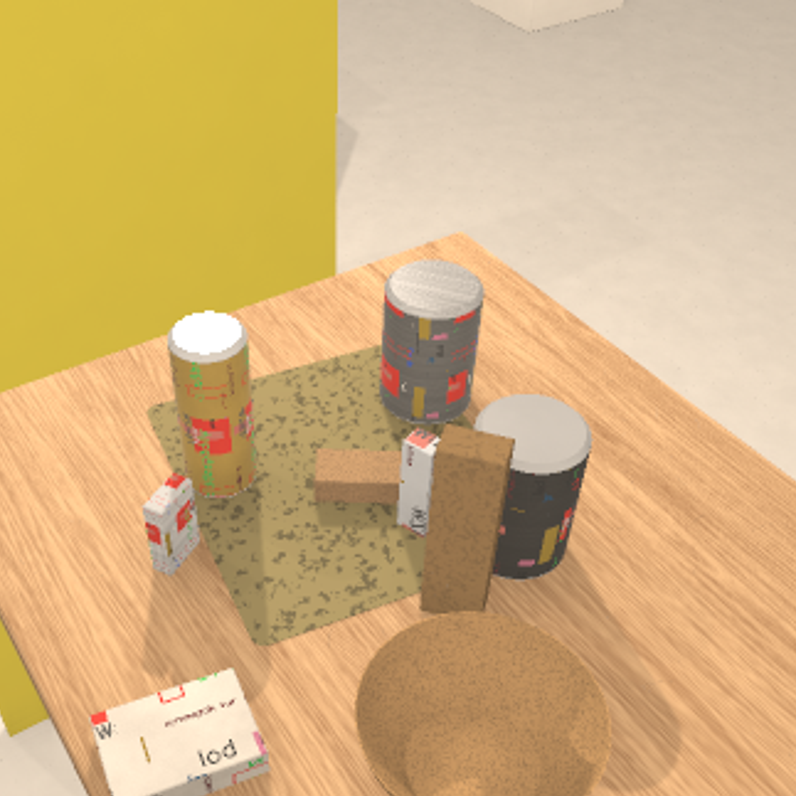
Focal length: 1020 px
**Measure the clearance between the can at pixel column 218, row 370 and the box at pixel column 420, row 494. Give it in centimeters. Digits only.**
11.2

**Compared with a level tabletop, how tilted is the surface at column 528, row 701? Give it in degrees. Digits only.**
54

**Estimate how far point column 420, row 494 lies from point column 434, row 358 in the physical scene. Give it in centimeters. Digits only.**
11.8

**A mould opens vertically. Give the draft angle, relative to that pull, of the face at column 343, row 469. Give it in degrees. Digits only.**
88

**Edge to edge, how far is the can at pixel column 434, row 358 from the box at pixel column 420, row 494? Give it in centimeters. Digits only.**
9.0

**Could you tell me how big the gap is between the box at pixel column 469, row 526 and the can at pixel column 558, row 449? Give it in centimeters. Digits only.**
1.8

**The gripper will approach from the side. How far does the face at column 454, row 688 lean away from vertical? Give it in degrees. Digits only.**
37

